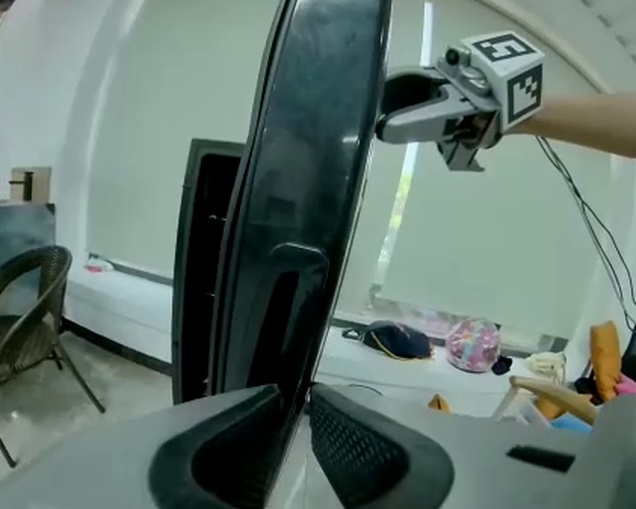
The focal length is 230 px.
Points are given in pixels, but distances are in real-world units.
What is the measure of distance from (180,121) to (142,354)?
1256 millimetres

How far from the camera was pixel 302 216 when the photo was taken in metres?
0.103

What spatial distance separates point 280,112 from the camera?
0.101 metres

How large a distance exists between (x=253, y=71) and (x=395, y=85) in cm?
107.2

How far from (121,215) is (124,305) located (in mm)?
542

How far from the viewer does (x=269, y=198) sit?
105mm

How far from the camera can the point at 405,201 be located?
1.071 metres

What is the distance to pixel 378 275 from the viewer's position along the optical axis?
1.134 meters

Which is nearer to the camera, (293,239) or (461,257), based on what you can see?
(293,239)

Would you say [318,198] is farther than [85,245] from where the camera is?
No

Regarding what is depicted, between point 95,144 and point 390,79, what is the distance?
5.443 ft

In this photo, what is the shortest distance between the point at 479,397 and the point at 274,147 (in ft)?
4.859

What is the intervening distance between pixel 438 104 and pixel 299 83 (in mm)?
169

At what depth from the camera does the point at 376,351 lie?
3.445ft

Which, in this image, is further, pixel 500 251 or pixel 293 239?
pixel 500 251

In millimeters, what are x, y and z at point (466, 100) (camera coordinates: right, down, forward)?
(149, -153, 189)

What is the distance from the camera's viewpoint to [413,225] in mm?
1091

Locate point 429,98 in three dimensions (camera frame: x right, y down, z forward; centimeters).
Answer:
(12.9, -17.6, 22.5)

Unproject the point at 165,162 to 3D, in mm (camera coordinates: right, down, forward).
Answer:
(-780, -500, 1001)

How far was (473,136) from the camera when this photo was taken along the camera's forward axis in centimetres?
22.0

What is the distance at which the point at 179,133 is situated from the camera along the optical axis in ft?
3.206
